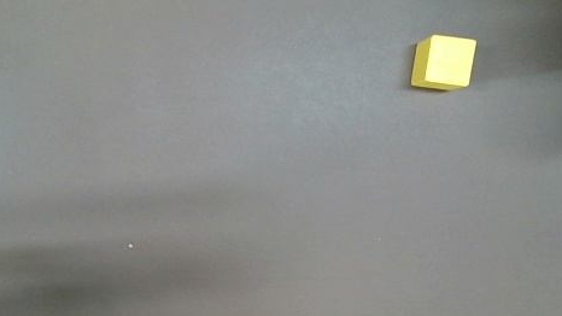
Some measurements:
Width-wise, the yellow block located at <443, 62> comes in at 2.4 in.
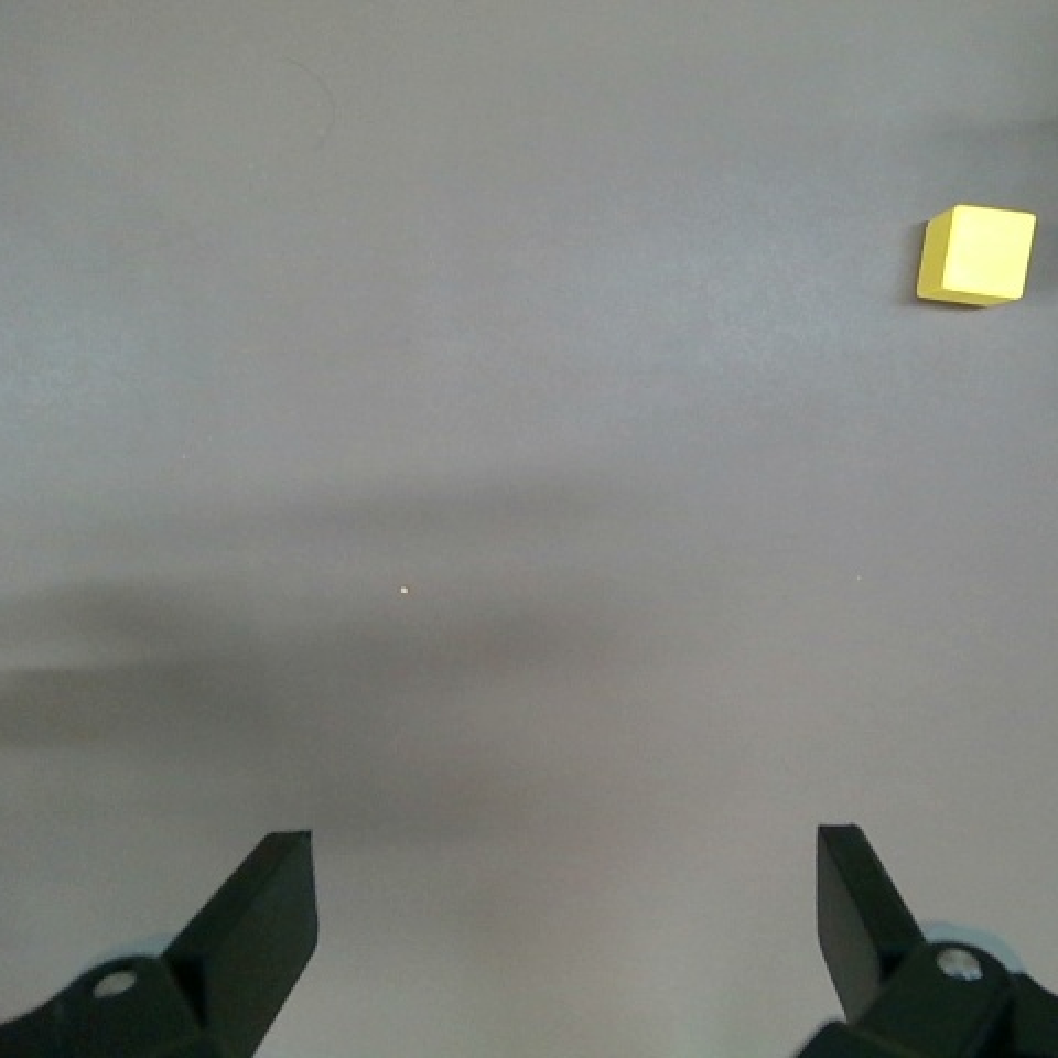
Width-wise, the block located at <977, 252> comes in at 2.5 in.
